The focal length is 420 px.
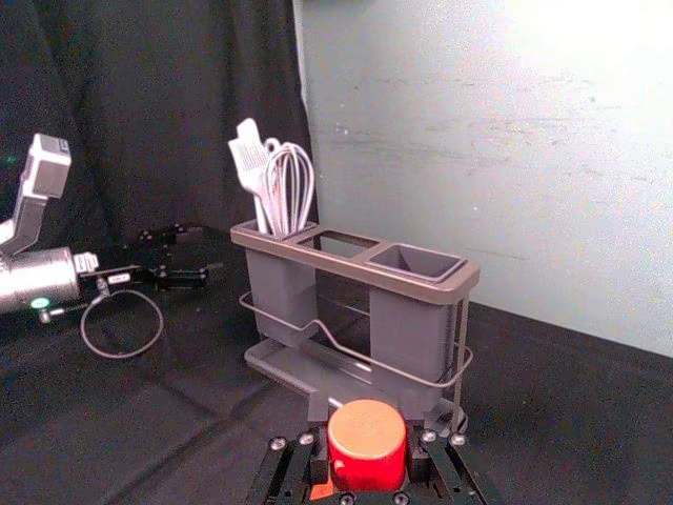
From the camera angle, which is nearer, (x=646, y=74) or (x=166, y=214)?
(x=646, y=74)

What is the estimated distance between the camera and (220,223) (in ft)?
3.22

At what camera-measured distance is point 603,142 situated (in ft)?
2.18

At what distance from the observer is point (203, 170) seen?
3.041 ft

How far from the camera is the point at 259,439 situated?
1.204ft

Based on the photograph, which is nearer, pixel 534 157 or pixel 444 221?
pixel 534 157

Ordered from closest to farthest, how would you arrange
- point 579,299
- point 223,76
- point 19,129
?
point 19,129, point 579,299, point 223,76

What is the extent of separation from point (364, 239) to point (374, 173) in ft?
2.03

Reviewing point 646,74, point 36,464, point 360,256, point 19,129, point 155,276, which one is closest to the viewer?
point 360,256

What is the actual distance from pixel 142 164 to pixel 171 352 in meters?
0.51

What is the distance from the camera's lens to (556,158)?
2.342 feet

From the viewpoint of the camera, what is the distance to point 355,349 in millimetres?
489

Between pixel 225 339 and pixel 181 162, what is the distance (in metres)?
0.53

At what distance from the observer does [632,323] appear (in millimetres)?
726

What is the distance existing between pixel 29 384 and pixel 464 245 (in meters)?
0.76

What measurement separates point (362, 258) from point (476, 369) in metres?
0.21

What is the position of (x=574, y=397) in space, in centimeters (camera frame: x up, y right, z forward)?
(-13.9, 23.1, 39.6)

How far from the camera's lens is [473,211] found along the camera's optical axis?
0.84 metres

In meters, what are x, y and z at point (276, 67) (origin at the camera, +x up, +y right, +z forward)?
(0.420, -0.135, 0.933)

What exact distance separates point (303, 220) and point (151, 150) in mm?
595

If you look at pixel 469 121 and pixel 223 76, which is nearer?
pixel 469 121

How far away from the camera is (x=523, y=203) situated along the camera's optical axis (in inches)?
30.51

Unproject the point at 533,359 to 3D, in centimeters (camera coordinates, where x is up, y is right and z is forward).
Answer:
(-11.6, 21.6, 45.0)
